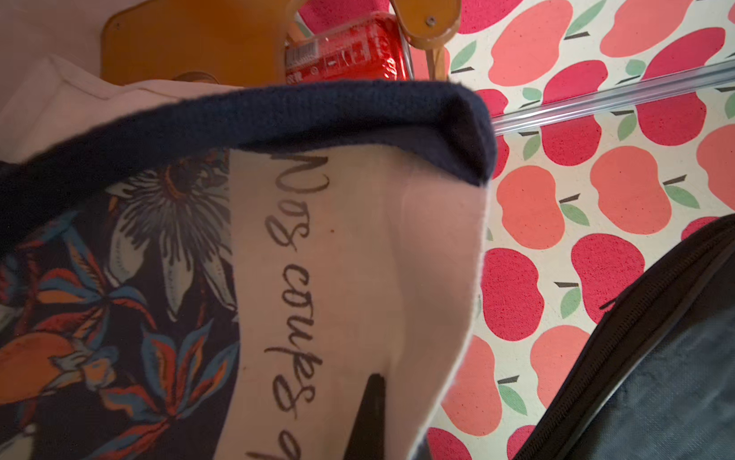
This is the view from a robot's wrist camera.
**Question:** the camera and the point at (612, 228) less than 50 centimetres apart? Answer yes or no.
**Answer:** no

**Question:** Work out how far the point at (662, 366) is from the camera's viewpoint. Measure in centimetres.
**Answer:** 14.0

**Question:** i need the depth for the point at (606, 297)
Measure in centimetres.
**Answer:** 61.1

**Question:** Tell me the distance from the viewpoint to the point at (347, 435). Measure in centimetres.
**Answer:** 9.4

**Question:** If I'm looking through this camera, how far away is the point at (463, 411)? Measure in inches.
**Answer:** 25.9

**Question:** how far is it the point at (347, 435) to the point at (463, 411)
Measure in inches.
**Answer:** 26.7

